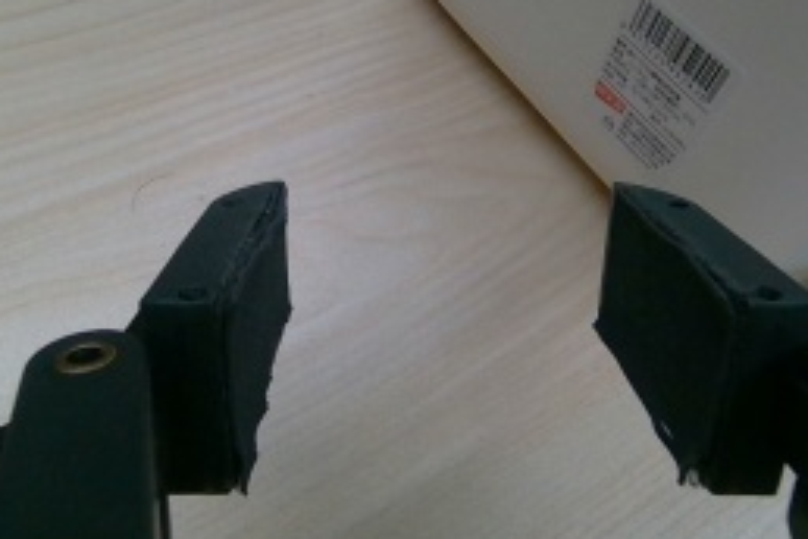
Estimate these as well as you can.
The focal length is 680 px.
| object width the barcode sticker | 2.7 cm |
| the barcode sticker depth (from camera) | 14.4 cm |
